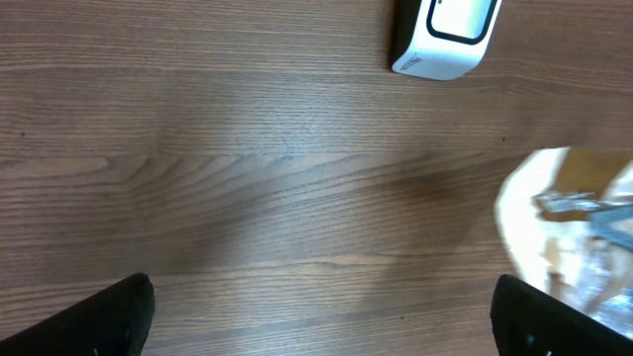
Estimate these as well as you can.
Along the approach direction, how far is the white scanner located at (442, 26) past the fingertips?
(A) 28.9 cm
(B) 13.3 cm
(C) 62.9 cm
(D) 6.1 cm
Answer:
(A) 28.9 cm
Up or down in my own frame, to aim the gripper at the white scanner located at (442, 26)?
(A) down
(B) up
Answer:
(B) up
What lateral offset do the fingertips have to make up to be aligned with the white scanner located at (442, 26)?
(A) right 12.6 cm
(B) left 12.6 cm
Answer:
(A) right 12.6 cm
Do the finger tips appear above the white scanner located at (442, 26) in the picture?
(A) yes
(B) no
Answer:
(B) no
